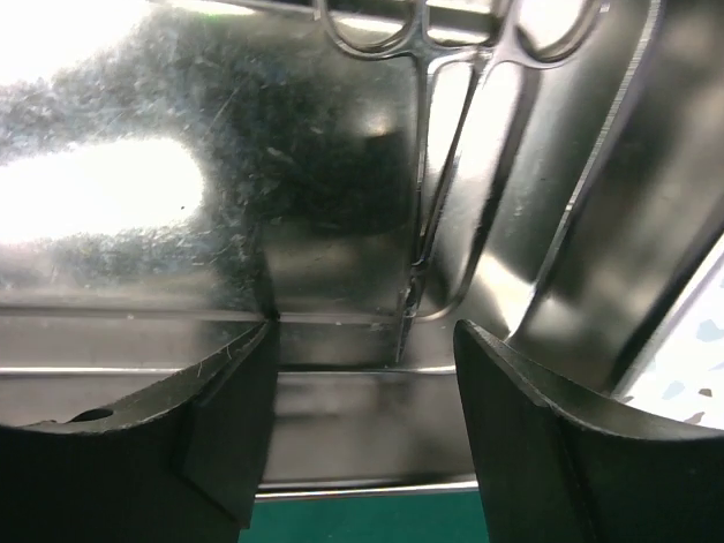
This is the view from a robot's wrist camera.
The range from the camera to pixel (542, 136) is 0.12 m.
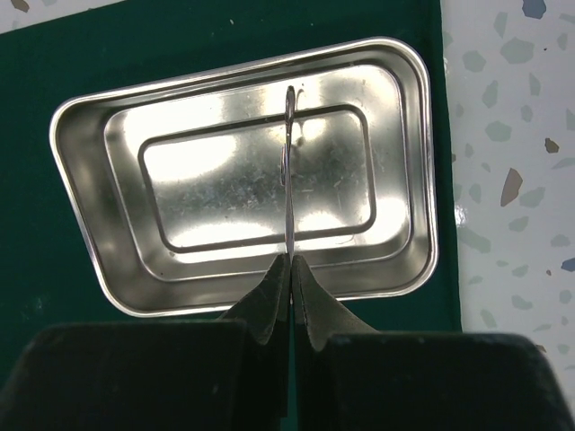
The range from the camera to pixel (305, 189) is 0.27 m.
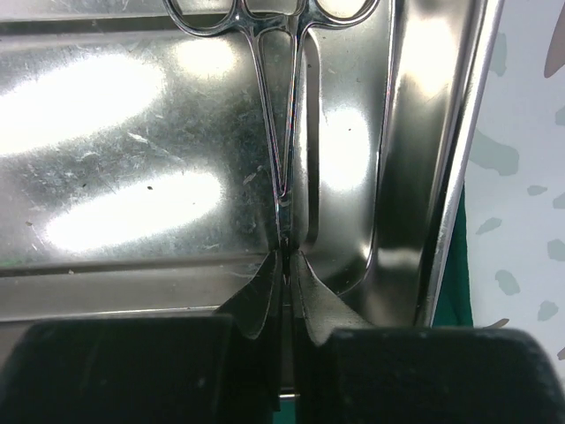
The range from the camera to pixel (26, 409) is 0.03 m.
